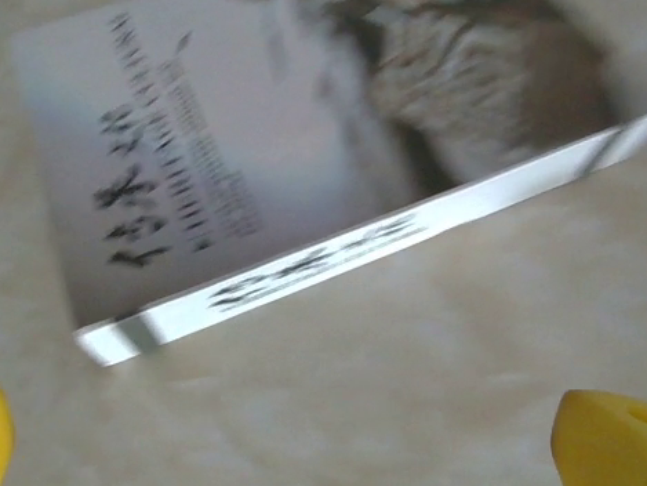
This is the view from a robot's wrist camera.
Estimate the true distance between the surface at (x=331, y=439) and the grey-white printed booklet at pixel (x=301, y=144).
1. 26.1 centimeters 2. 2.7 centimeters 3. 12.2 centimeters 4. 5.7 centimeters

3

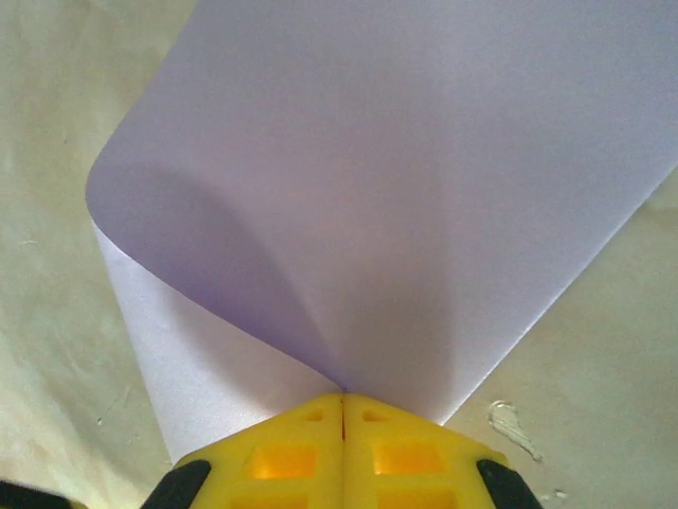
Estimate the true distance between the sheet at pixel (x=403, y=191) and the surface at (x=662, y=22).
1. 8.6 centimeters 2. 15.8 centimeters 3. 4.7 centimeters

3

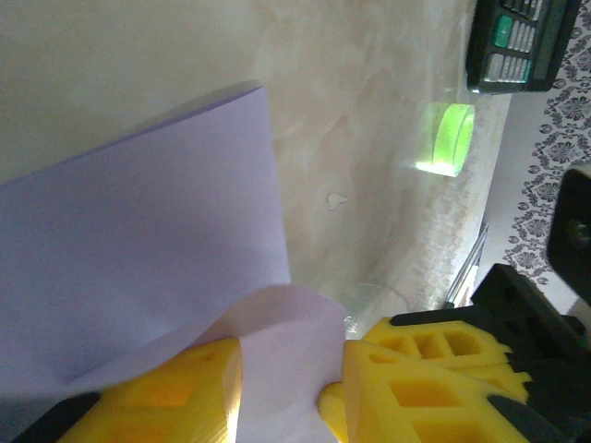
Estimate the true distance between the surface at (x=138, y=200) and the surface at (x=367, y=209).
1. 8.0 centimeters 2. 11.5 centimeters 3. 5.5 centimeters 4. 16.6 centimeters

2

